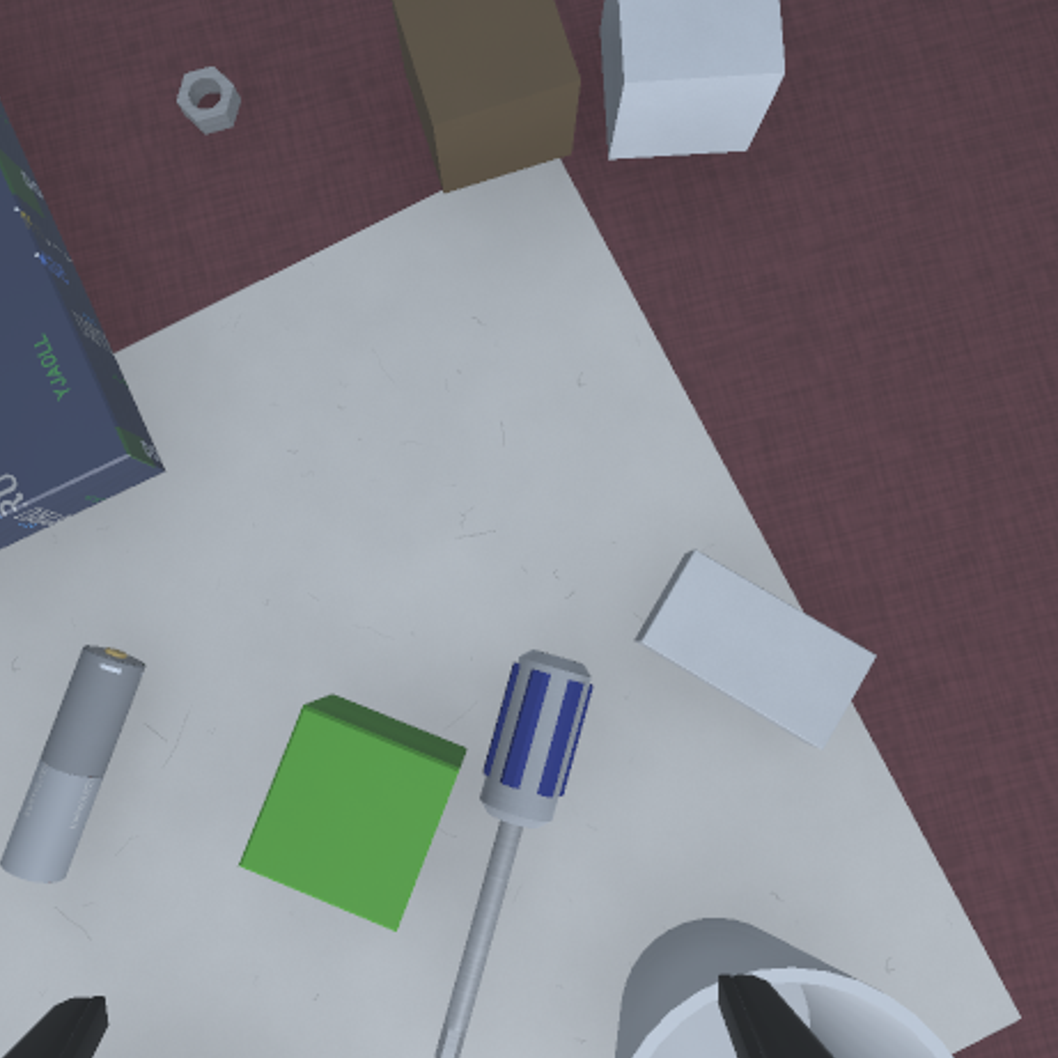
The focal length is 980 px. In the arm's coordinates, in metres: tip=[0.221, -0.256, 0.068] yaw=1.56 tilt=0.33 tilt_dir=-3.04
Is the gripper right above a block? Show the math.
Block: at (354, 808)
Spot straight below the gripper: (465, 801)
Error right in the image: about -0.026 m
Error up in the image: about 0.006 m
Image right, in the arm's axes = (cos(yaw), sin(yaw)) = (cos(1.56), sin(1.56)) = (0.011, 1.000)
Image up, in the arm's axes = (-sin(yaw), cos(yaw)) = (-1.000, 0.011)
Move = error right * image right + error up * image up = -0.026 * (0.011, 1.000) + 0.006 * (-1.000, 0.011) = (-0.006, -0.026) m
Goal = tip + move = (0.221, -0.256) + (-0.006, -0.026) = (0.215, -0.282) m
Length of the move = sqrt((-0.006)^2 + (-0.026)^2) = 0.027 m
Lined up (within 0.02 m)? 0.027 >= 0.02, so no
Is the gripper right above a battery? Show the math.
Battery: at (72, 765)
Spot straight below the gripper: (465, 801)
Error right in the image: about -0.109 m
Error up in the image: about 0.015 m
Image right, in the arm's axes = (cos(yaw), sin(yaw)) = (cos(1.56), sin(1.56)) = (0.011, 1.000)
Image up, in the arm's axes = (-sin(yaw), cos(yaw)) = (-1.000, 0.011)
Move = error right * image right + error up * image up = -0.109 * (0.011, 1.000) + 0.015 * (-1.000, 0.011) = (-0.016, -0.109) m
Goal = tip + move = (0.221, -0.256) + (-0.016, -0.109) = (0.205, -0.365) m
Length of the move = sqrt((-0.016)^2 + (-0.109)^2) = 0.110 m
Lined up (within 0.02 m)? 0.110 >= 0.02, so no
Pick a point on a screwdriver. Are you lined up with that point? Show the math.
Screwdriver: at (517, 799)
Spot straight below the gripper: (465, 801)
Error right in the image: about 0.015 m
Error up in the image: about 0.003 m
Image right, in the arm's axes = (cos(yaw), sin(yaw)) = (cos(1.56), sin(1.56)) = (0.011, 1.000)
Image up, in the arm's axes = (-sin(yaw), cos(yaw)) = (-1.000, 0.011)
Move = error right * image right + error up * image up = 0.015 * (0.011, 1.000) + 0.003 * (-1.000, 0.011) = (-0.003, 0.015) m
Goal = tip + move = (0.221, -0.256) + (-0.003, 0.015) = (0.218, -0.241) m
Length of the move = sqrt((-0.003)^2 + 0.015^2) = 0.015 m
Lined up (within 0.02 m)? 0.015 < 0.02, so yes
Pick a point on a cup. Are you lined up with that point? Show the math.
Cup: at (703, 1038)
Spot straight below the gripper: (465, 801)
Error right in the image: about 0.066 m
Error up in the image: about -0.066 m
Image right, in the arm's axes = (cos(yaw), sin(yaw)) = (cos(1.56), sin(1.56)) = (0.011, 1.000)
Image up, in the arm's axes = (-sin(yaw), cos(yaw)) = (-1.000, 0.011)
Move = error right * image right + error up * image up = 0.066 * (0.011, 1.000) + (-0.066) * (-1.000, 0.011) = (0.067, 0.065) m
Goal = tip + move = (0.221, -0.256) + (0.067, 0.065) = (0.288, -0.191) m
Length of the move = sqrt(0.067^2 + 0.065^2) = 0.093 m
Lined up (within 0.02 m)? 0.093 >= 0.02, so no
